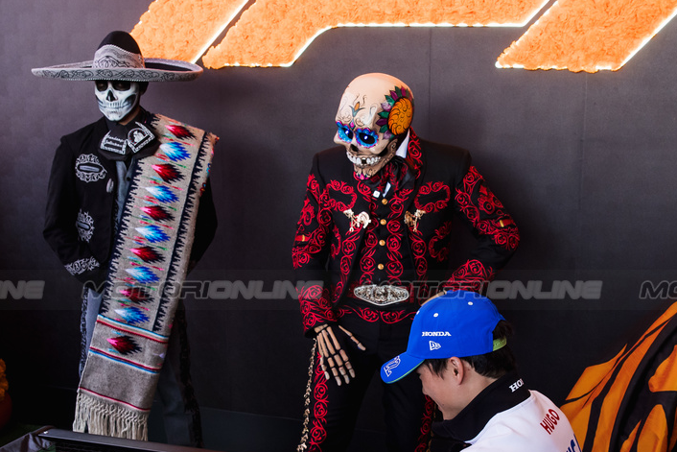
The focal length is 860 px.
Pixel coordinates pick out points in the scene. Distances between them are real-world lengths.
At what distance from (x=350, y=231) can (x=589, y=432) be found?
894mm

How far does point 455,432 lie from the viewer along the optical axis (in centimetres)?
145

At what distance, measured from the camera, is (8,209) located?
151 inches

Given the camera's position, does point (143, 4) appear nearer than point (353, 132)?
No

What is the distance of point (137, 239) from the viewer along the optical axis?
2.95 m

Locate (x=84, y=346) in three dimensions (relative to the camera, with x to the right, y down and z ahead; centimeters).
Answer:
(-93, 44, 312)

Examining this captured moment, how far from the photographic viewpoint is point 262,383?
3451 millimetres

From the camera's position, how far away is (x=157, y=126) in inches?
118

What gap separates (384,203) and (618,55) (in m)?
0.92

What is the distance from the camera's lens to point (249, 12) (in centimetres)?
325

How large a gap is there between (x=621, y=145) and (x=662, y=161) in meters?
0.14

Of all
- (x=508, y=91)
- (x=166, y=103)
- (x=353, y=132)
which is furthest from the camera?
(x=166, y=103)

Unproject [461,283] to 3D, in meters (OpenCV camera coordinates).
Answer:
(0.36, 0.17, 2.52)

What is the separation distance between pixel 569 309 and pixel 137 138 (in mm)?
1585

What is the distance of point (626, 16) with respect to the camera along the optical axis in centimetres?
274

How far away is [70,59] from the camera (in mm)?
3582

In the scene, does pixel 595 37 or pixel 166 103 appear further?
pixel 166 103

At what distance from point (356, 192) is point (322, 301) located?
1.13ft

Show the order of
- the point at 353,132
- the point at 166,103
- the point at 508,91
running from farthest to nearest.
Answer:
the point at 166,103 > the point at 508,91 > the point at 353,132

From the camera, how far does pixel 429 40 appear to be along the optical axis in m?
3.00

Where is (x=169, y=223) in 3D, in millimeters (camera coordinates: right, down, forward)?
(-584, -8, 2970)

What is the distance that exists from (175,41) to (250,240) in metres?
0.81
